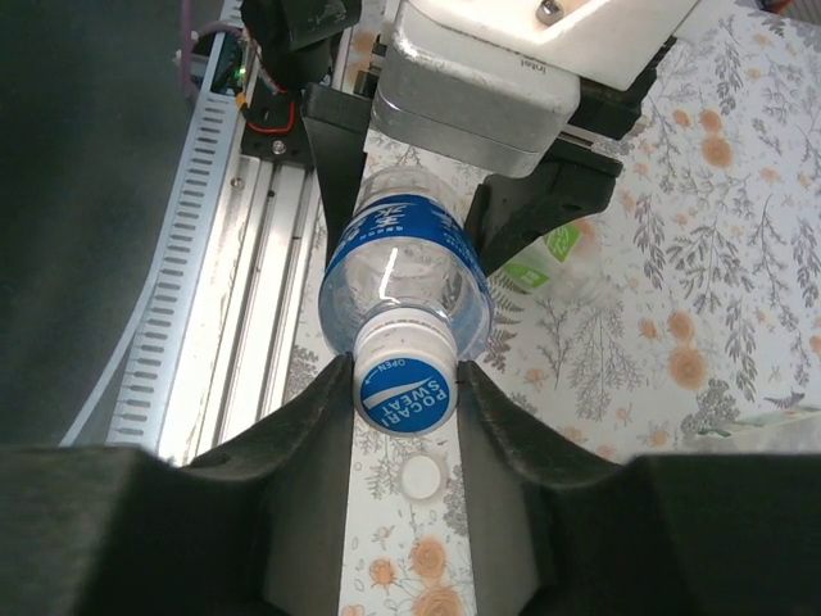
Provide the 3D position vector of the bottle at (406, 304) in the camera's frame, axes x forward, y right, z down, in centimetres.
Answer: (15.1, -0.2, 0.0)
